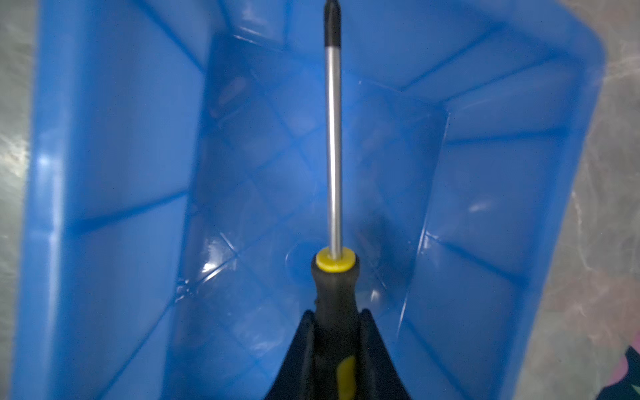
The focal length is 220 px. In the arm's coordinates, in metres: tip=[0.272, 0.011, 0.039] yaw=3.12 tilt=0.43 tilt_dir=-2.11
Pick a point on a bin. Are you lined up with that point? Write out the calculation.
Bin: at (121, 138)
Going straight down, the gripper lands at: (331, 320)
Error right in the picture ~ -0.058 m
Error up in the picture ~ 0.066 m
Picture right, in the arm's axes = (cos(yaw), sin(yaw)) = (cos(3.12), sin(3.12)) = (-1.000, 0.022)
Picture up, in the arm's axes = (-sin(yaw), cos(yaw)) = (-0.022, -1.000)
Move = error right * picture right + error up * picture up = -0.058 * (-1.000, 0.022) + 0.066 * (-0.022, -1.000) = (0.057, -0.067) m
Target = tip + move = (0.272, 0.011) + (0.057, -0.067) = (0.329, -0.056) m
Length of the move = sqrt(0.057**2 + (-0.067)**2) = 0.088 m
Lined up (within 0.02 m)? 0.088 >= 0.02, so no
